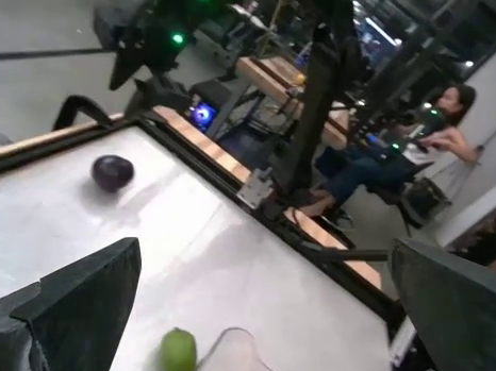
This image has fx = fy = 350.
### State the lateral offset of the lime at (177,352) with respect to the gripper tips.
left by 7.6 centimetres

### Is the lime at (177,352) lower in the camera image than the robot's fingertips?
yes

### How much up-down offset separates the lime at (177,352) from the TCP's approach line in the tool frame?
down by 25.5 centimetres

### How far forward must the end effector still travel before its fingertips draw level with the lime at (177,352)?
21.8 centimetres

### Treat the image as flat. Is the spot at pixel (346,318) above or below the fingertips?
below

